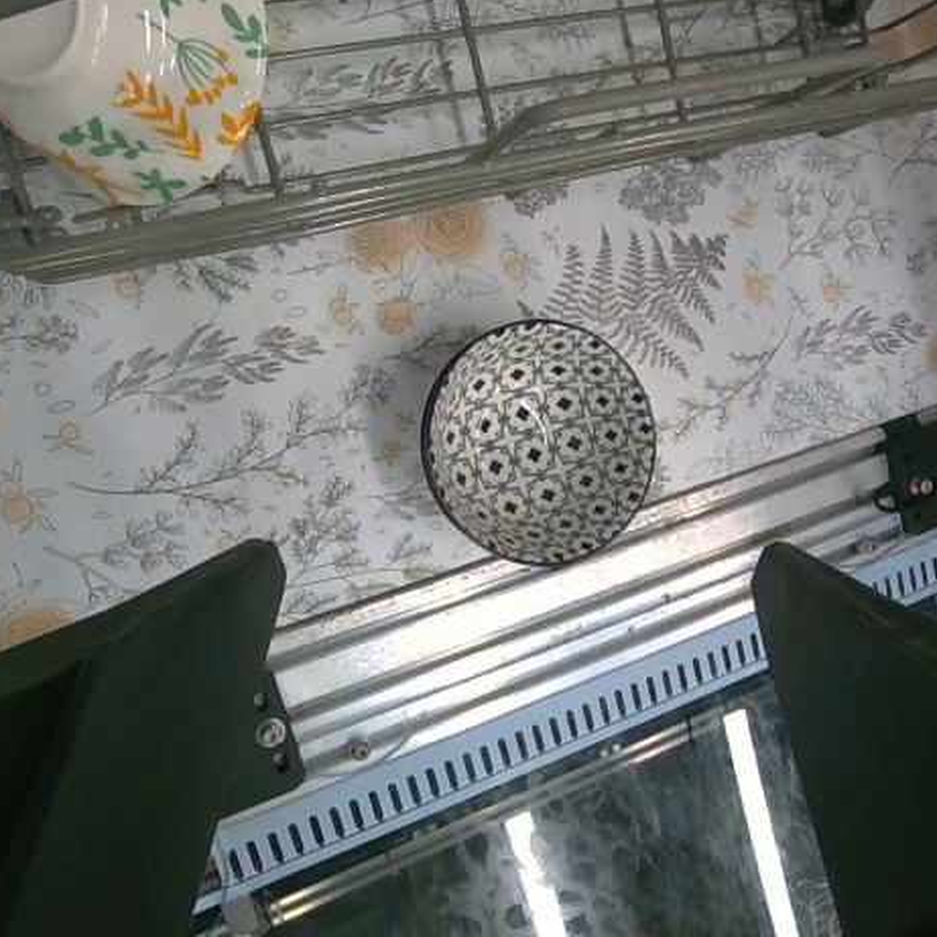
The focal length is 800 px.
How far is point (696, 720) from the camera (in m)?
0.50
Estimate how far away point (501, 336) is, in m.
0.36
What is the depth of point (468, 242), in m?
0.42
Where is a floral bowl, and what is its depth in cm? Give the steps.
Location: (135, 82)
Opposite edges: (25, 140), (262, 10)
Apparent size = sqrt((262 - 25)**2 + (140 - 10)**2) = 270 px
Actual size ~ 9.7 cm
Depth = focal length * actual size / apparent size = 800 * 9.7 / 270 = 28.7 cm
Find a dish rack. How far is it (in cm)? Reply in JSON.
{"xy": [433, 84], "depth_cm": 41.1}
